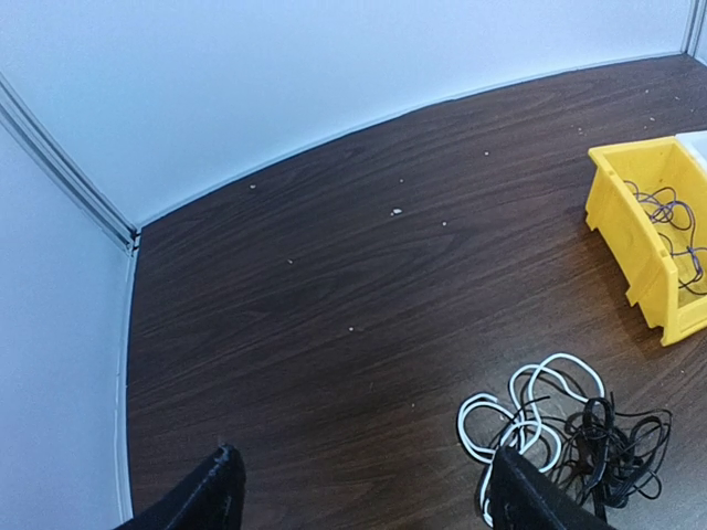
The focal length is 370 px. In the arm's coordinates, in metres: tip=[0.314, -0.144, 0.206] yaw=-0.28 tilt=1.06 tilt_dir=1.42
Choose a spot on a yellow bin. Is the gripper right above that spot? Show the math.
Yellow bin: pixel (654, 165)
Where the gripper would land: (424, 490)
Gap right in the picture ≈ 0.270 m
Gap up in the picture ≈ 0.250 m
Picture right, in the arm's axes = (cos(yaw), sin(yaw)) = (cos(-0.28), sin(-0.28)) = (0.961, -0.276)
Picture up, in the arm's axes = (-sin(yaw), cos(yaw)) = (0.276, 0.961)
Move = gap right * picture right + gap up * picture up = 0.270 * (0.961, -0.276) + 0.250 * (0.276, 0.961) = (0.328, 0.166) m
New position = tip + move = (0.314, -0.144) + (0.328, 0.166) = (0.642, 0.022) m
Distance to move = sqrt(0.328^2 + 0.166^2) = 0.368 m
Lined up (within 0.02 m)? 0.368 >= 0.02, so no
